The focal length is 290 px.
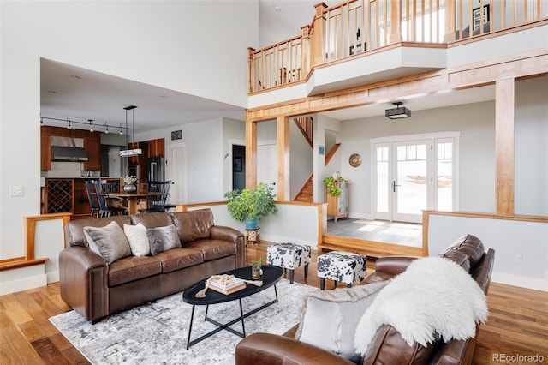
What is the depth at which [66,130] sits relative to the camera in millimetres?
8930

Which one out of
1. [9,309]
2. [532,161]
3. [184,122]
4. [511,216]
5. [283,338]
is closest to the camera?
[283,338]

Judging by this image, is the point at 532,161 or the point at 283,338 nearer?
the point at 283,338

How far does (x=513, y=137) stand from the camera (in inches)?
142

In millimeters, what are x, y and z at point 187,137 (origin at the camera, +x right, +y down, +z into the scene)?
(-2495, -1290, 8367)

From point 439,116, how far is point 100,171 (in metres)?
10.5

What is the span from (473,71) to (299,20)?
5.09 meters

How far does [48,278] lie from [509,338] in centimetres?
494

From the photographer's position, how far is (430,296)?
1046 mm

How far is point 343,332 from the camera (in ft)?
3.93

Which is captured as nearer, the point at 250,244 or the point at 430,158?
the point at 250,244

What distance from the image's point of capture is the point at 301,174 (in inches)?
336

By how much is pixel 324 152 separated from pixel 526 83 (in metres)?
4.05

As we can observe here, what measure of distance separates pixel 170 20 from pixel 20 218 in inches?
145

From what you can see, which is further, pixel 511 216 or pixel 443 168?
pixel 443 168

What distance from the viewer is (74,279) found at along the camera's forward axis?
2.71 m

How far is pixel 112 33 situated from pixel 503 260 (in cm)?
605

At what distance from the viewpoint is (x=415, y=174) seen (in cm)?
741

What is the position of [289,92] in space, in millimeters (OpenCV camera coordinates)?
(309, -1761, 5684)

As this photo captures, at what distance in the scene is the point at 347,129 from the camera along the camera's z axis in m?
8.50

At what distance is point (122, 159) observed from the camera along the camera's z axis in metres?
10.4

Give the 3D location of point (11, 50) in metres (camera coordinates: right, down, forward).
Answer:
(-3.09, -1.55, 3.43)

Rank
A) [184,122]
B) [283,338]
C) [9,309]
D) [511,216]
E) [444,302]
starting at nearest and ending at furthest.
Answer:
[444,302]
[283,338]
[9,309]
[511,216]
[184,122]
